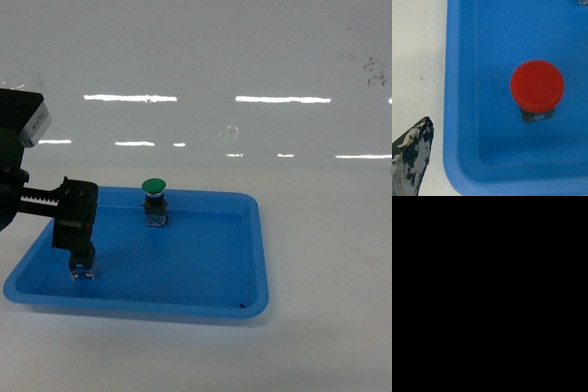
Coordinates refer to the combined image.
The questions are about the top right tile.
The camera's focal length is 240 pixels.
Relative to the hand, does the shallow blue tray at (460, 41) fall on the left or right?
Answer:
Left.
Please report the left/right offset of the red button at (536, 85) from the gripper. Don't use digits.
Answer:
Right: nine millimetres.
